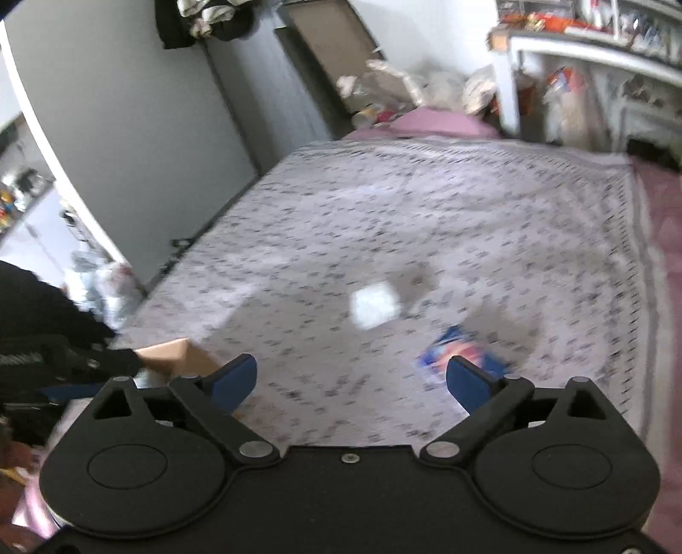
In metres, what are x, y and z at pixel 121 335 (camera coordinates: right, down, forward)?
(-0.406, 0.097, 0.450)

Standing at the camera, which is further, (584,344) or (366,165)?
(366,165)

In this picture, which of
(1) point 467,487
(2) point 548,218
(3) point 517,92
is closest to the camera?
(1) point 467,487

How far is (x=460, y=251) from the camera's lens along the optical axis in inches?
14.22

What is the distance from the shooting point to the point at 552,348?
0.252 meters

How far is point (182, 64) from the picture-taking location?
1.131 meters

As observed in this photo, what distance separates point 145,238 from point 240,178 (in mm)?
647

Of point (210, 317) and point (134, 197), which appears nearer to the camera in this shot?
point (210, 317)

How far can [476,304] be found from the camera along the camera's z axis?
307 millimetres

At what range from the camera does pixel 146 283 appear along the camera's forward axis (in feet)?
4.285

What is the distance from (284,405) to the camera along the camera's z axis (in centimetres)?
29.8

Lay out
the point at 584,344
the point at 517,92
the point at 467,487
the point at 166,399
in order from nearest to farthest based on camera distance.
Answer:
1. the point at 467,487
2. the point at 166,399
3. the point at 584,344
4. the point at 517,92

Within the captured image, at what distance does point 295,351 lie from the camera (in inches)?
13.44

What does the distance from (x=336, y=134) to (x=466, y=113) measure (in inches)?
14.16

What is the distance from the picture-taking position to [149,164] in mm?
1185

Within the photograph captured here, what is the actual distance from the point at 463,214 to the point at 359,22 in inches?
37.01

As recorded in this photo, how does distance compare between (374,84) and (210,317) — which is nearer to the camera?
(210,317)

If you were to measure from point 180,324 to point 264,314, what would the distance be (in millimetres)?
161

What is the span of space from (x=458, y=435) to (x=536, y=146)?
1.971 feet

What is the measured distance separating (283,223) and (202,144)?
4.037 feet

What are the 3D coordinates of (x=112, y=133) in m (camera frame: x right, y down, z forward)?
(-1.029, -0.638, 0.972)

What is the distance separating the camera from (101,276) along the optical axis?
1.129m

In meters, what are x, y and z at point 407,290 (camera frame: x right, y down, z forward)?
(0.063, 0.011, 0.346)
